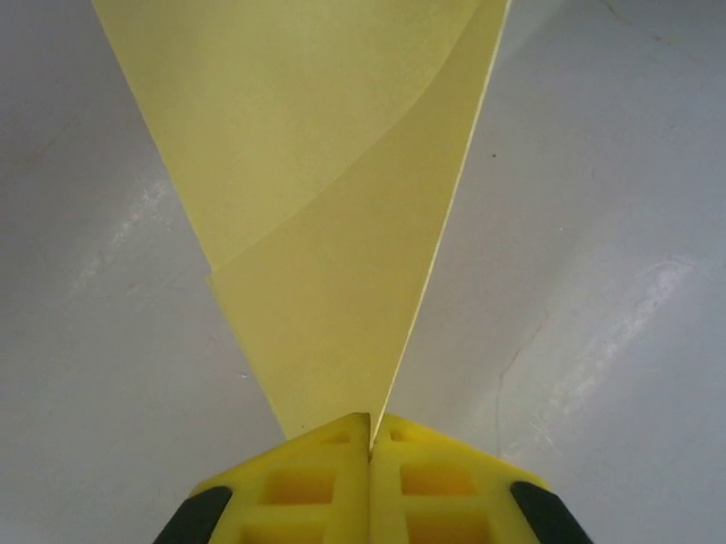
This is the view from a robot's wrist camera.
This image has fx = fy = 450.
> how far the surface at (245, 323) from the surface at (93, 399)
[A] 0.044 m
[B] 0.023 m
[A]
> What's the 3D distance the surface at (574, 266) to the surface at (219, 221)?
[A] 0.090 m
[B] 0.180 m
[A]
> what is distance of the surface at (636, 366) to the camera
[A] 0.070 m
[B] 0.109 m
[B]
